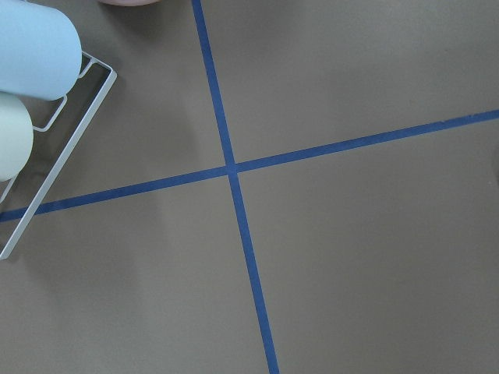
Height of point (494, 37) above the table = 0 mm.
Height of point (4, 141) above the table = 108 mm.
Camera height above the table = 379 mm.
